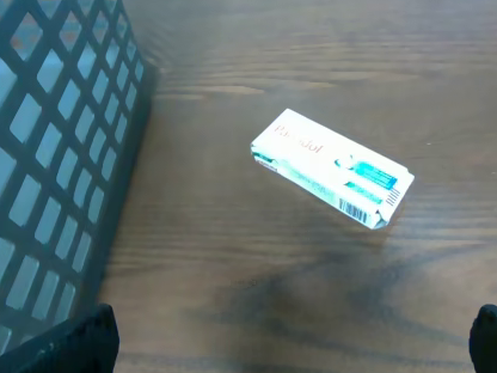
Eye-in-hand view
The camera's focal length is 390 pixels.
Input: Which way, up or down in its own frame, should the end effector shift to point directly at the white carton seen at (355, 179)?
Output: Down
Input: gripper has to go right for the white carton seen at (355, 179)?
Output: Yes
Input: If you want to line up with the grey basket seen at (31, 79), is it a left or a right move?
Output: Left
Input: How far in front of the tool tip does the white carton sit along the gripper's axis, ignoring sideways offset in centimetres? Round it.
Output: 20 cm
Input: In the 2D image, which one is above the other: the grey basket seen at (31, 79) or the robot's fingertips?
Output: The grey basket seen at (31, 79)
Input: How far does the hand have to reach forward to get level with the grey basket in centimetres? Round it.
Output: 14 cm
